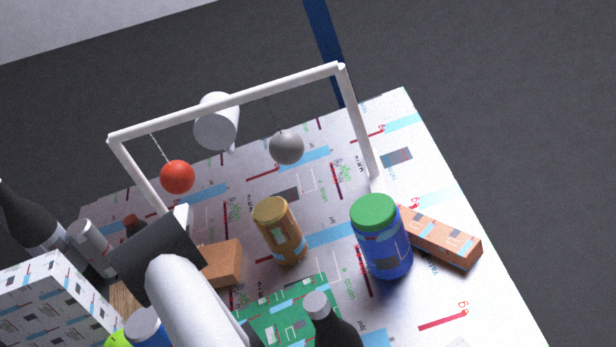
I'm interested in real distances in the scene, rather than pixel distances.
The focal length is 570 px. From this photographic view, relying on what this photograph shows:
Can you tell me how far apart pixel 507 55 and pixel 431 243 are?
1652mm

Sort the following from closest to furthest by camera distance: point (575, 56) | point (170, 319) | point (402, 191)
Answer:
1. point (170, 319)
2. point (402, 191)
3. point (575, 56)

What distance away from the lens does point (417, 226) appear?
3.147 ft

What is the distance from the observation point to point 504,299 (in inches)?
33.62

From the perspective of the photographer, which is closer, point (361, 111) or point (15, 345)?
point (15, 345)

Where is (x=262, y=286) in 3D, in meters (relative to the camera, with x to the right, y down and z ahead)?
(-0.082, 0.202, 1.024)

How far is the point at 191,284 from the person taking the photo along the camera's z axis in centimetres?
49.8

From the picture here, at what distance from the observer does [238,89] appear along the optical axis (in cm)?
283.3

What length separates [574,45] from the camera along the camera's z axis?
2252 mm

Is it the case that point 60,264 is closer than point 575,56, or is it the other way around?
point 60,264

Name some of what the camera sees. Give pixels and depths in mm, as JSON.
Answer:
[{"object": "box", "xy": [441, 239], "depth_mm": 925}, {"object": "jar", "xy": [381, 235], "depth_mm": 867}, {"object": "mug", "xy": [217, 127], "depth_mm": 1021}]

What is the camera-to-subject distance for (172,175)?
1060mm

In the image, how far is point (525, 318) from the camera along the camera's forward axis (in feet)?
2.70

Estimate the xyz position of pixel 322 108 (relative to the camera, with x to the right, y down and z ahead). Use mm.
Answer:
(61, -283, 2488)

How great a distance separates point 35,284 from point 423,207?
2.171ft

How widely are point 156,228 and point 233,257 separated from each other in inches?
20.88

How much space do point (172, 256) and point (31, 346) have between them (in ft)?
2.01

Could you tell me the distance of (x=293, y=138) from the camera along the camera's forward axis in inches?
40.85
